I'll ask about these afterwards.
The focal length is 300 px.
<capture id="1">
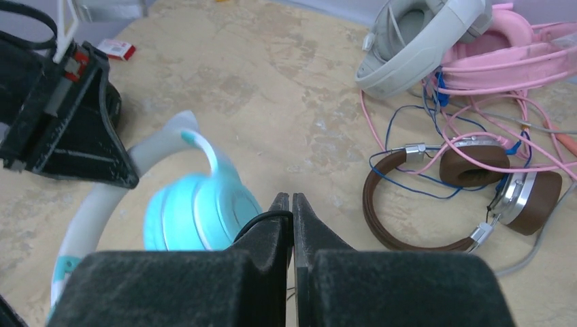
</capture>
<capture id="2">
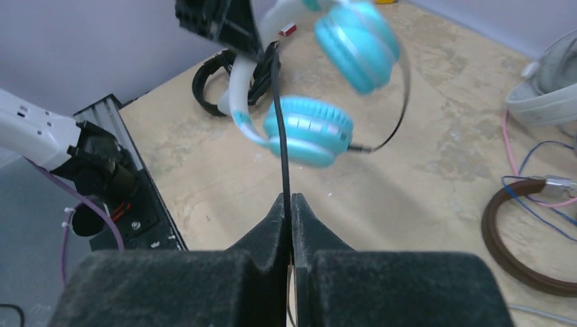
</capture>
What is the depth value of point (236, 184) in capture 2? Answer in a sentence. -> The depth of point (236, 184) in capture 2 is 51.7 cm.
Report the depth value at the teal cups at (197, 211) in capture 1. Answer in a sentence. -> Measured from the camera, the teal cups at (197, 211) in capture 1 is 17.1 cm away.
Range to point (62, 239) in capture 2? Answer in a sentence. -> Point (62, 239) in capture 2 appears at a camera distance of 50.6 cm.
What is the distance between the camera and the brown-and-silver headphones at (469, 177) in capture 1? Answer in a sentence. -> The brown-and-silver headphones at (469, 177) in capture 1 appears at a camera distance of 37.9 cm.
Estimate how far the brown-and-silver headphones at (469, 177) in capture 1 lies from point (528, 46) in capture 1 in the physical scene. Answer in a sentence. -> The vector from point (528, 46) in capture 1 to the brown-and-silver headphones at (469, 177) in capture 1 has a length of 15.8 cm.
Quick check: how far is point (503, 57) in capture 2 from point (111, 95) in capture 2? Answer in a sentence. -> From point (503, 57) in capture 2 to point (111, 95) in capture 2 it is 85.9 cm.
